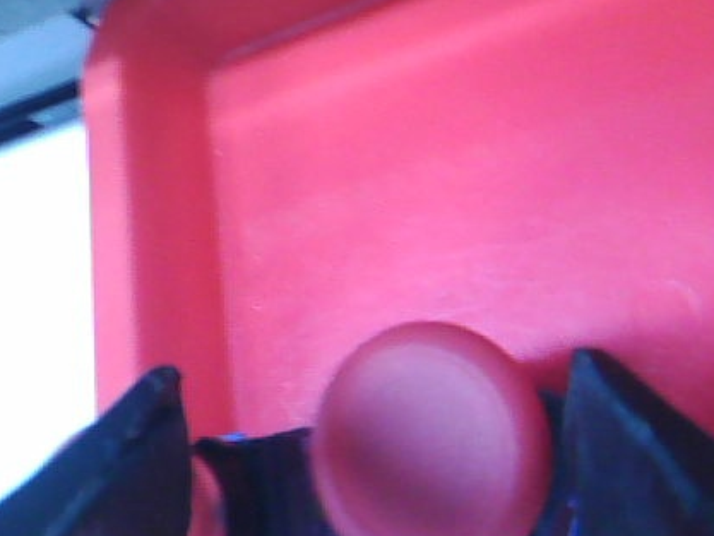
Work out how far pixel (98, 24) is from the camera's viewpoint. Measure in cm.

24.4

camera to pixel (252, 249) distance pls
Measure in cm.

23.9

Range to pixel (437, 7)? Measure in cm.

23.1

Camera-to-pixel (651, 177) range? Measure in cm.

19.9

